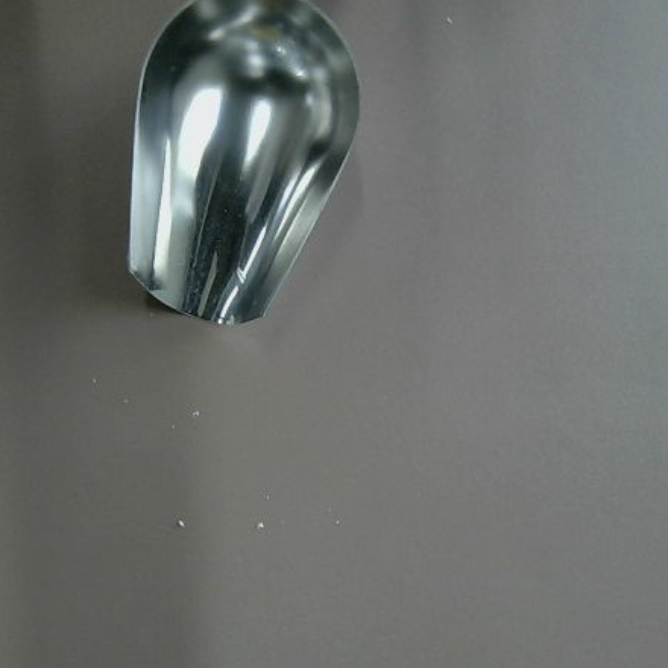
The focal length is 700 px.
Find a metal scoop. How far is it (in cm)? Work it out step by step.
Pixel: (251, 97)
Edge pixels: (135, 142), (340, 168)
Span in the image = sqrt((340 - 135)^2 + (168 - 142)^2) = 207 px
True span: about 9.2 cm
Depth = focal length * true span / span in the image = 700 * 9.2 / 207 = 31.1 cm
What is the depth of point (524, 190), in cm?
34.0
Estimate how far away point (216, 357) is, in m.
0.346
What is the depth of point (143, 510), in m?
0.349
